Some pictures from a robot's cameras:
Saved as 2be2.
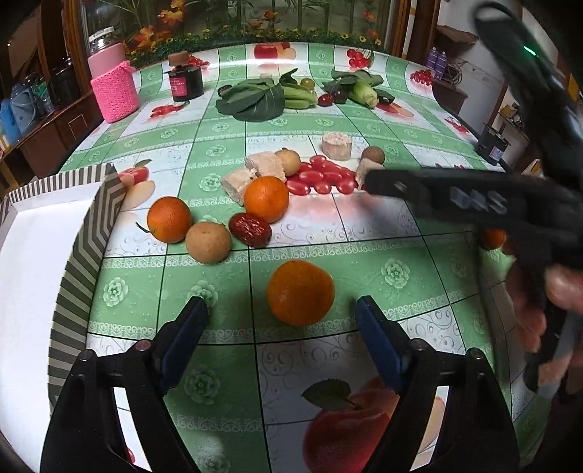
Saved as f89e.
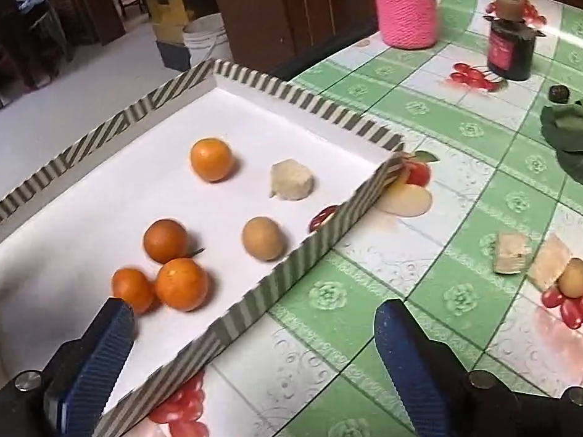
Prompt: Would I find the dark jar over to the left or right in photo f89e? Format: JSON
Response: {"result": "right"}

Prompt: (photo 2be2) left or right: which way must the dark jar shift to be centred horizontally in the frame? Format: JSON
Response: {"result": "right"}

